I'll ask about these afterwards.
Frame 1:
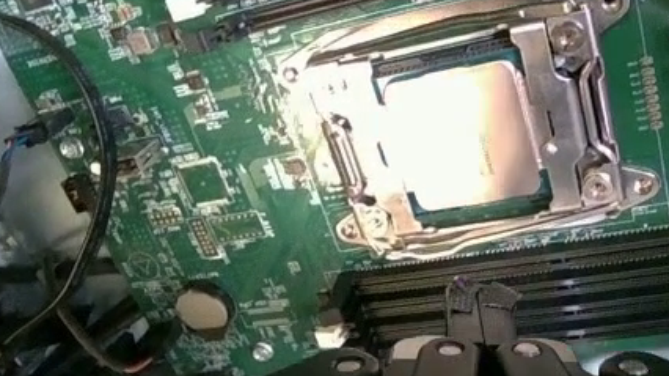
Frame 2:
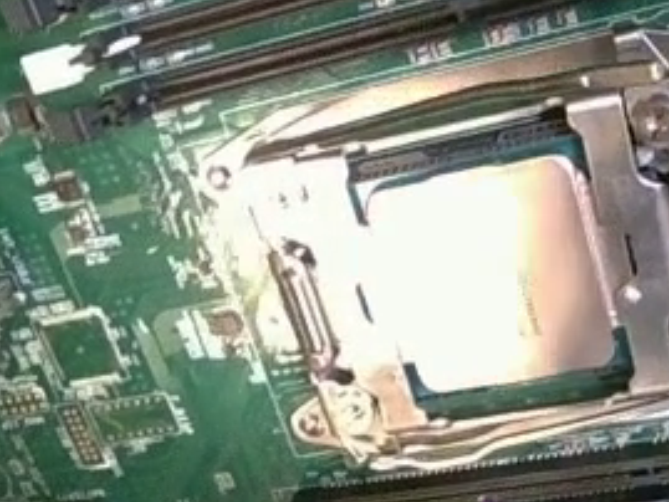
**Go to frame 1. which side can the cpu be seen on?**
right

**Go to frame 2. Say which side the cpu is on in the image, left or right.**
right

